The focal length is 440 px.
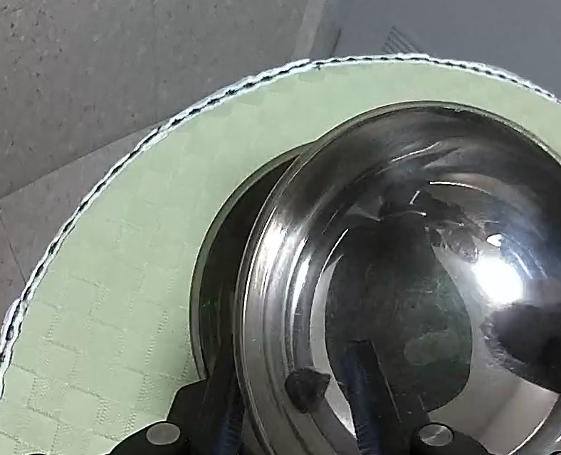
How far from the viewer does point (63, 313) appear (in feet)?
0.589

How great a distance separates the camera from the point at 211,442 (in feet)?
0.282

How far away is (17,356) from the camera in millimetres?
165

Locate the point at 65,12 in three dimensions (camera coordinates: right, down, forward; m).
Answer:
(-0.515, -0.513, 0.869)

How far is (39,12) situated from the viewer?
820 millimetres

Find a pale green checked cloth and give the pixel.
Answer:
(123, 282)

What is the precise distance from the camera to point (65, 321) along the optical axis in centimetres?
17.8

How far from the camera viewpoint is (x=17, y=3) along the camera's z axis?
0.760 m

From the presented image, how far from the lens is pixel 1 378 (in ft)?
0.522

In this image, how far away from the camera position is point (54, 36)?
0.903 m

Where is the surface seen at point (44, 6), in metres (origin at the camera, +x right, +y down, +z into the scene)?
(-0.547, -0.513, 0.817)
